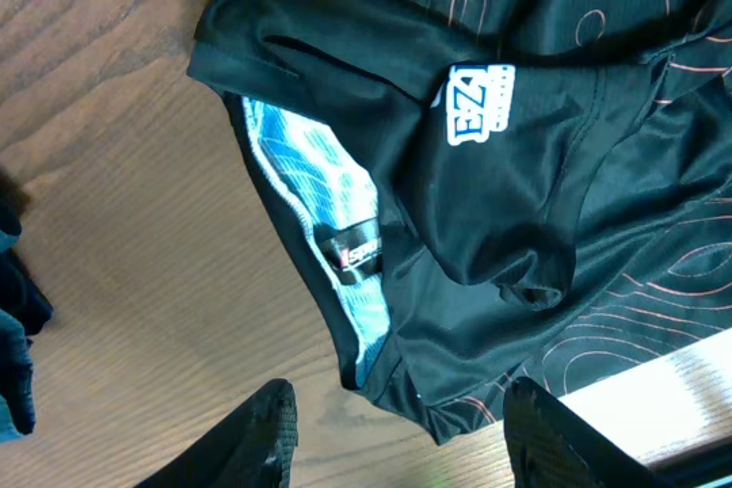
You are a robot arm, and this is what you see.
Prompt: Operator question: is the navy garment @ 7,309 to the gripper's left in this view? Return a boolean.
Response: True

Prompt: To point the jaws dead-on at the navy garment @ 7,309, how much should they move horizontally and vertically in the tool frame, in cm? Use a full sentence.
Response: The alignment correction needed for the navy garment @ 7,309 in the gripper's frame is 21.1 cm to the left and 6.3 cm down.

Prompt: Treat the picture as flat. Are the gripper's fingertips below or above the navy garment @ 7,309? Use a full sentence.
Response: In the picture, the gripper's fingertips are below the navy garment @ 7,309.

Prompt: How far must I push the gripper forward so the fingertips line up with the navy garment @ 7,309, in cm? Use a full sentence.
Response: Moving straight along its axis, the tool tip reaches the level of the navy garment @ 7,309 after 12.4 cm.

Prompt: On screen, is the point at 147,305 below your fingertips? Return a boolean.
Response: False.

